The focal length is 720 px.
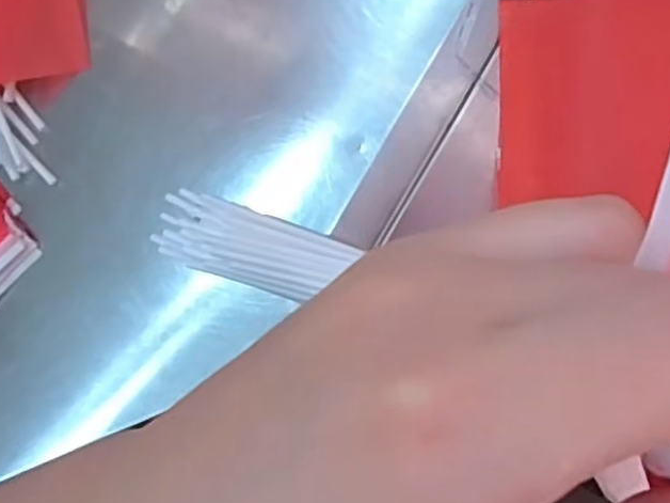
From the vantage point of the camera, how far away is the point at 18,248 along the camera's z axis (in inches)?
19.21

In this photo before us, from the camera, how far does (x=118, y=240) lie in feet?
1.581

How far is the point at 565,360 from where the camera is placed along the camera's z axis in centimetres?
9.0

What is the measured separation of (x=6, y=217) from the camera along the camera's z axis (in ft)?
1.633

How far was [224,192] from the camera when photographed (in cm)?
46.2

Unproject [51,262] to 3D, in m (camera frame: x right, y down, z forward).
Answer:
(-0.192, 0.005, 0.500)

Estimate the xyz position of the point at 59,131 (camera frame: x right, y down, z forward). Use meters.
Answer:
(-0.191, -0.085, 0.502)

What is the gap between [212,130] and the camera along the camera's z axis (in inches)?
18.74

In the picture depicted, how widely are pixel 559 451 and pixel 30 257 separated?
1.534 feet

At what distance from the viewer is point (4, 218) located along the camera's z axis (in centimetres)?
49.7

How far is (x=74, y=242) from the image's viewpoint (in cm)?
49.5

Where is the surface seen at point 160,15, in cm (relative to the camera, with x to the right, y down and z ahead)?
(-11.8, -16.1, 48.2)

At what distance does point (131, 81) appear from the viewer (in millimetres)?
488
